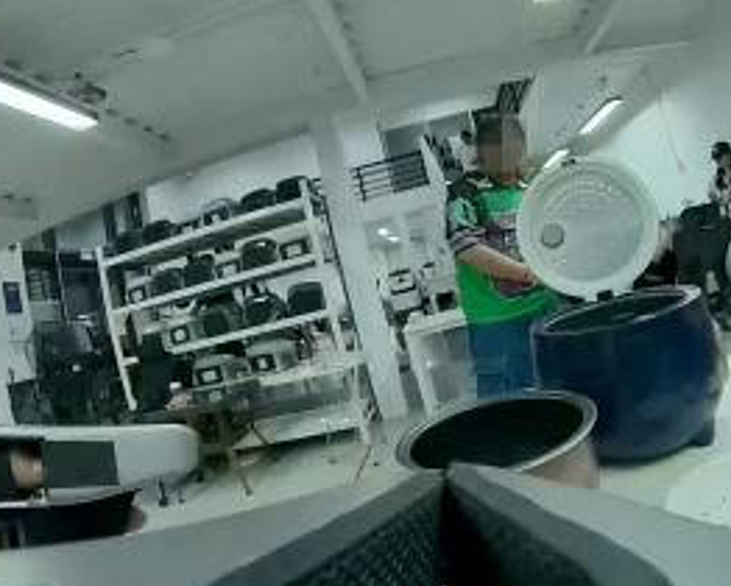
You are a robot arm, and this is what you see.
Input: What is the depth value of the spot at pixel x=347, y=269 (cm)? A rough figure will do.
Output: 353 cm
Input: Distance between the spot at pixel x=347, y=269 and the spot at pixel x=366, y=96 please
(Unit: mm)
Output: 1483 mm
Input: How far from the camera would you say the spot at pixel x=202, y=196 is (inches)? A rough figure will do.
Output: 188 in
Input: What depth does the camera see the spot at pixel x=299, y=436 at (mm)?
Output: 3072 mm
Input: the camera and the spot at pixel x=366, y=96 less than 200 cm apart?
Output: no
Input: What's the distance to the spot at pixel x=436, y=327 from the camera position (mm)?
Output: 2900 mm
